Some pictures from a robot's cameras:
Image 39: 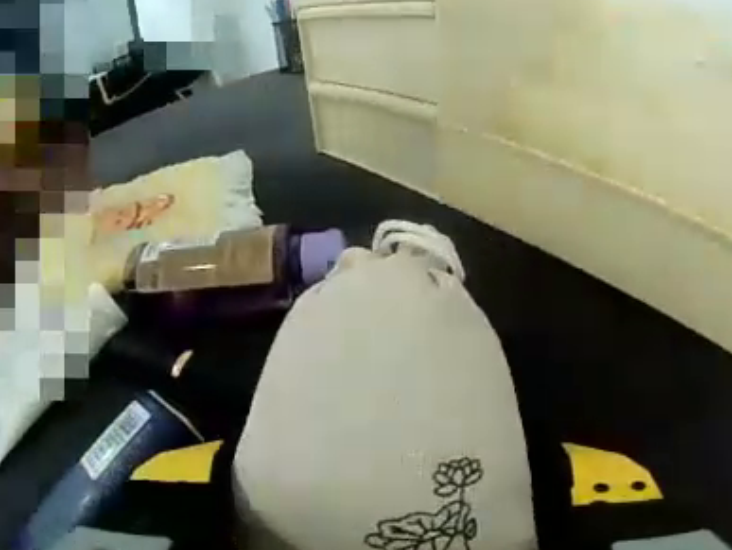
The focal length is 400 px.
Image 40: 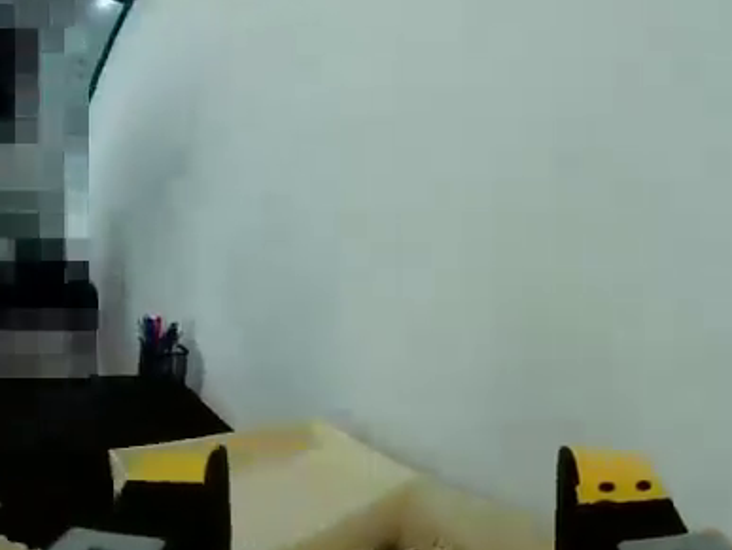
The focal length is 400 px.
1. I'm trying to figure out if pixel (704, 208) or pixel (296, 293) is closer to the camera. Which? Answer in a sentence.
It's pixel (704, 208).
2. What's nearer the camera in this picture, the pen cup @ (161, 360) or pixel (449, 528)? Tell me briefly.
Going with pixel (449, 528).
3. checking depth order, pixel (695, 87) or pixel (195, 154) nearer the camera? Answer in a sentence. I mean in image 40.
That would be pixel (695, 87).
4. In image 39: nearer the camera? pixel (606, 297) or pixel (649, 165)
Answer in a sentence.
Pixel (649, 165) is nearer.
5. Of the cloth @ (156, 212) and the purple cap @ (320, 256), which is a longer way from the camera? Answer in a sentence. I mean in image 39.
I think the cloth.
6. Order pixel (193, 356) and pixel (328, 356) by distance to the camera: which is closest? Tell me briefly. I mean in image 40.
Looks like pixel (328, 356).
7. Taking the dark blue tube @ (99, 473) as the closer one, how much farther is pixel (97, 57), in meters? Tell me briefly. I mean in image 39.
Looks like 1.591m.
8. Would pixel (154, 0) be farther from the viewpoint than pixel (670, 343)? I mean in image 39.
Yes.
